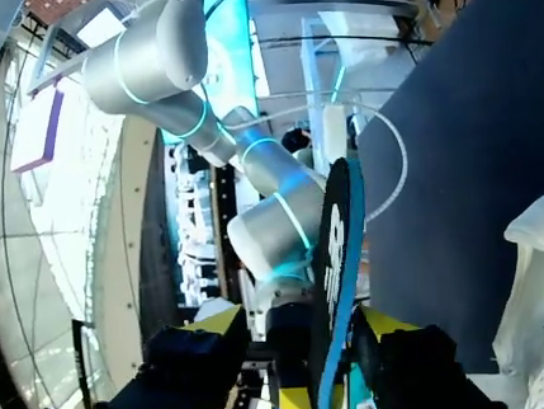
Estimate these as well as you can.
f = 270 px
Of the pair the point at (x=94, y=343) and the point at (x=476, y=137), the one farther out is the point at (x=94, y=343).
In the real scene, the point at (x=231, y=38) and the point at (x=94, y=343) are separated by 6.45 m, point to point.
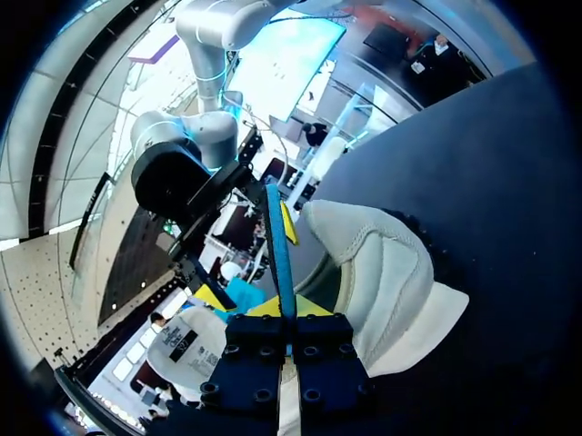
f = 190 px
Of the pair the point at (x=333, y=196) and the point at (x=373, y=327), the one farther out is the point at (x=333, y=196).
In the real scene, the point at (x=124, y=219) and the shoe at (x=382, y=273) are separated by 6.79 m, point to point.
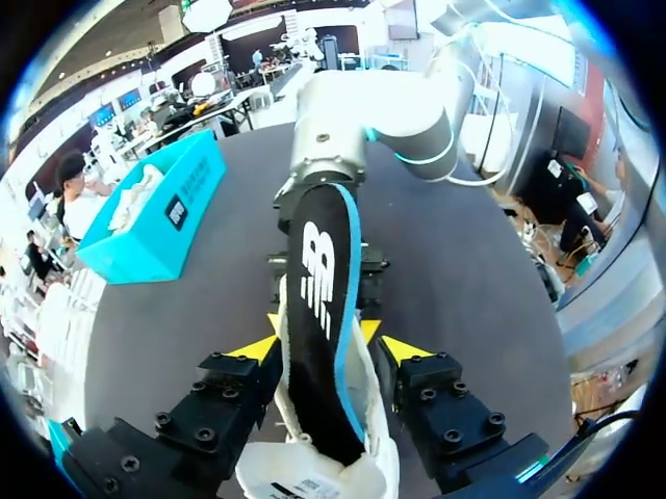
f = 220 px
Of the pair the point at (x=496, y=185) and the point at (x=464, y=197), the one farther out is the point at (x=496, y=185).
In the real scene, the point at (x=496, y=185) and the point at (x=453, y=96) are separated by 1.81 m, point to point.
